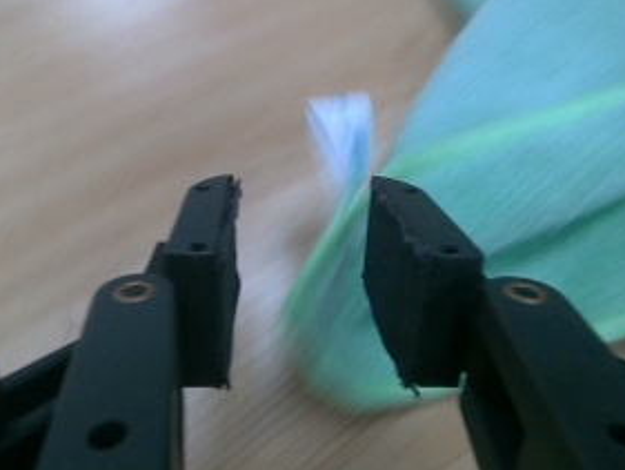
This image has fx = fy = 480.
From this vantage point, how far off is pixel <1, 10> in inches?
6.4 inches
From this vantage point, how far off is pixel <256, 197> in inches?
5.6 inches
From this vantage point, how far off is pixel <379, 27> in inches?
6.9 inches
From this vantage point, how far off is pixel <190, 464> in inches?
4.4 inches
